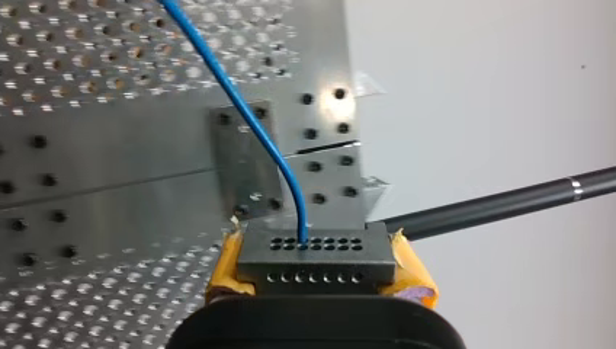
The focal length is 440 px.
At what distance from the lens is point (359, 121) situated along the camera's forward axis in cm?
41.7

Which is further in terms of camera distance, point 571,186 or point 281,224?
point 571,186

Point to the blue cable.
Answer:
[240, 102]

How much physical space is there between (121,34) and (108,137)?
8.0cm

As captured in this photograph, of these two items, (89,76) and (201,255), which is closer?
(89,76)

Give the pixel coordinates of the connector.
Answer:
(314,252)

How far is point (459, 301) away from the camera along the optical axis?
0.488m

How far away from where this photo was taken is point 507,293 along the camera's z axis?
0.499m

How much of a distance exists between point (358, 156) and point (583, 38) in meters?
0.275

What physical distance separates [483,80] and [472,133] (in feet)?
0.171

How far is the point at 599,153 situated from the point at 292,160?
357 mm

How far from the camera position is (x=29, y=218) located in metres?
0.345

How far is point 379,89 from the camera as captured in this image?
41.2cm

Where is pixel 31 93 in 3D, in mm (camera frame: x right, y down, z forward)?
(-209, -70, 329)

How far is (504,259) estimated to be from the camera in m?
0.489

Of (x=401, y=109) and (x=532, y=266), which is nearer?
(x=401, y=109)

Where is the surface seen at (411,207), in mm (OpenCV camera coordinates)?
(107, 21, 460)

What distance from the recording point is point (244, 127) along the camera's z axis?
1.193 ft

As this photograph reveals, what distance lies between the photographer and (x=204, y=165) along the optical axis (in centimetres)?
36.8
